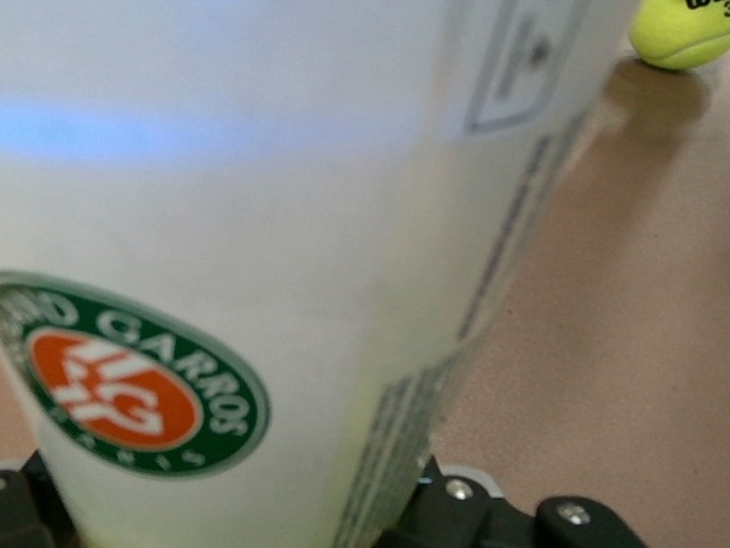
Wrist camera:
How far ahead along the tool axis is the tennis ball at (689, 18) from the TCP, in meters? roughly 0.205 m
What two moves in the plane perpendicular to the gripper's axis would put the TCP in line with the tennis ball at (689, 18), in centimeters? right by 26.5 cm and up by 18.1 cm
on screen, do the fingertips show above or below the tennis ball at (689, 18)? below
